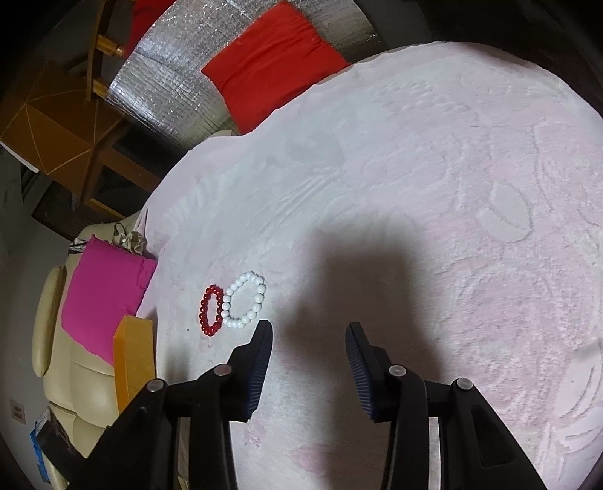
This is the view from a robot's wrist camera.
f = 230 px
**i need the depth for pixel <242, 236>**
29.8 centimetres

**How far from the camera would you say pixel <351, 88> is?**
31.3 centimetres

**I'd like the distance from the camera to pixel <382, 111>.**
23.7 centimetres

